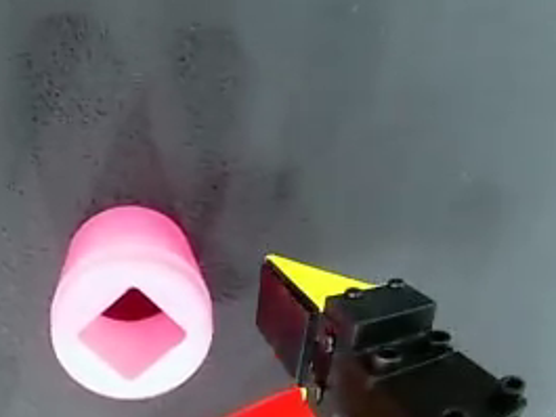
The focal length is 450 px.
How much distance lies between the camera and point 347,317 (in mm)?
76

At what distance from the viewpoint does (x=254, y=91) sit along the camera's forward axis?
139mm

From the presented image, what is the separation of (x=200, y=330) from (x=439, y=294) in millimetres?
123

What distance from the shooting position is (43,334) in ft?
0.418

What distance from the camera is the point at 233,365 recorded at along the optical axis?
150 millimetres

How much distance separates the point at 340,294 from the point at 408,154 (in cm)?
8.9

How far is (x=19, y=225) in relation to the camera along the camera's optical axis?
0.120 m

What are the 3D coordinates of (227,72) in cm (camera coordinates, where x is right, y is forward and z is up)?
(-1.5, 13.5, 4.3)

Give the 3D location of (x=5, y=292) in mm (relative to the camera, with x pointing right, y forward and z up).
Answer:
(-83, 122, -31)

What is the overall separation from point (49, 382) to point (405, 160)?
14.7cm

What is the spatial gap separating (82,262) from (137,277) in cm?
1.3

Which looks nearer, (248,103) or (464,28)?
(248,103)

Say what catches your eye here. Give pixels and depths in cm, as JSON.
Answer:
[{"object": "pink cylinder", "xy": [131, 304], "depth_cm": 9.0}]

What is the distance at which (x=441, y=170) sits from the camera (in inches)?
6.64

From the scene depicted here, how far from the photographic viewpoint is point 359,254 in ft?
0.525

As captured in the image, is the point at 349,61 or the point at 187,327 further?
the point at 349,61

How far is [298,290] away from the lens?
3.75 inches

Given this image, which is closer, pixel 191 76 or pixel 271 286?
pixel 271 286
